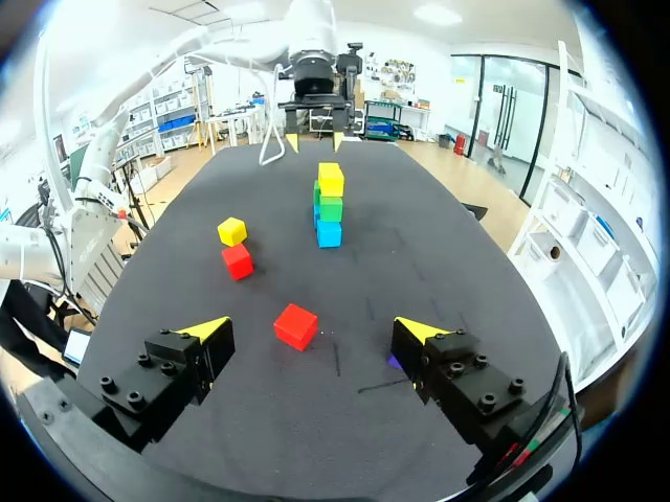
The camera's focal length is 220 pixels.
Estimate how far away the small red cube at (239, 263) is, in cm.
27.3
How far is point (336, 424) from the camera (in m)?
0.14
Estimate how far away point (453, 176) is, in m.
2.63
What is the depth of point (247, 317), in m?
0.23
